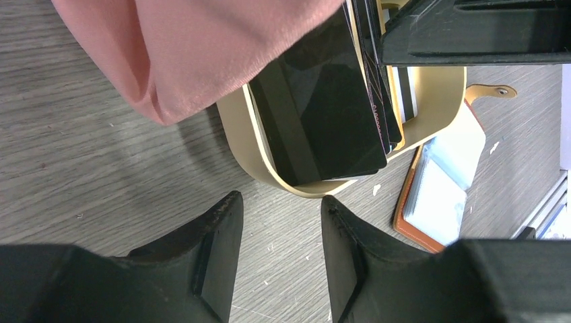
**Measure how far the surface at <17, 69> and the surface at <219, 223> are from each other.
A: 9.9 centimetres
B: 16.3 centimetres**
A

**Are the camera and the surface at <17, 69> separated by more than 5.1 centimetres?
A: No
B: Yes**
B

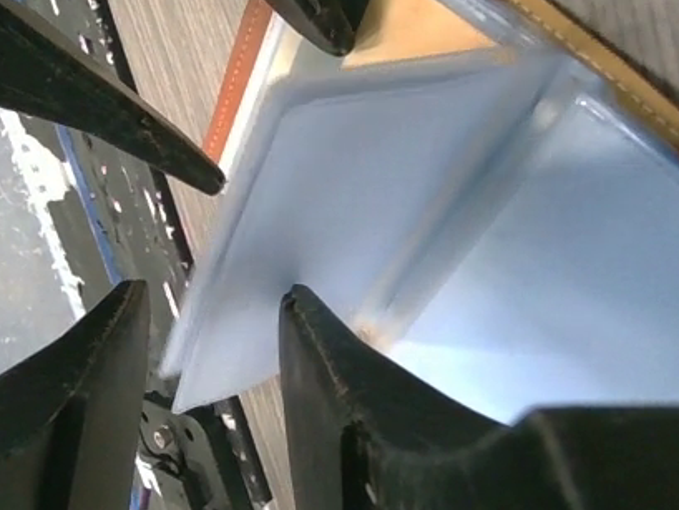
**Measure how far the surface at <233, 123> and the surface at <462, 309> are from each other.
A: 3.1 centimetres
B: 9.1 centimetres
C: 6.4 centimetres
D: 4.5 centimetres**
B

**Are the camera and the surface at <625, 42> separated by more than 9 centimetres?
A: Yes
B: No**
A

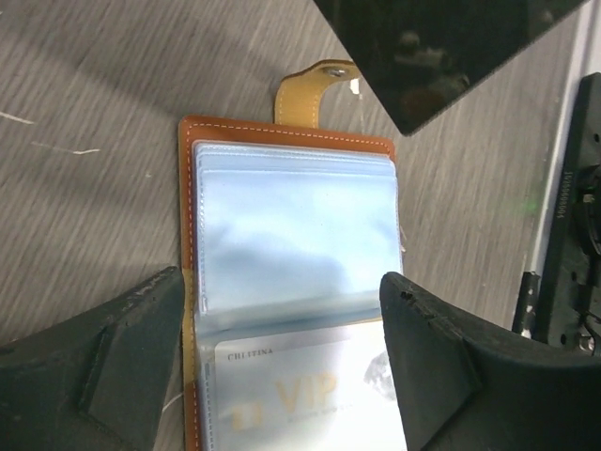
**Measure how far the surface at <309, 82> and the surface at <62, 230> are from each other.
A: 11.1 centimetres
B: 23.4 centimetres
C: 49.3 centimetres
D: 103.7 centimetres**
A

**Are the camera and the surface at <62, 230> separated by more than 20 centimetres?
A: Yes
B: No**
B

